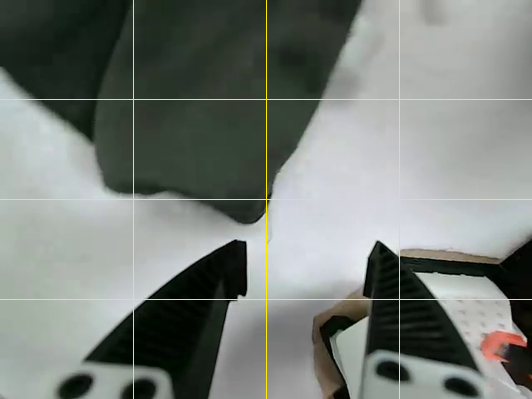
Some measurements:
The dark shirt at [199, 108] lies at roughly 16 cm from the camera.
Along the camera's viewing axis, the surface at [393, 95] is 16 cm out.
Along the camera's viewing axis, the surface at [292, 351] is 23 cm out.
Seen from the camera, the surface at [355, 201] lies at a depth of 18 cm.
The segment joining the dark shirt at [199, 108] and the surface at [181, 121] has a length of 1 cm.
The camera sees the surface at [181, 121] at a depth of 16 cm.
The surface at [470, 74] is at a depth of 16 cm.
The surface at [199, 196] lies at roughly 18 cm from the camera.
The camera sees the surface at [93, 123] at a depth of 16 cm.
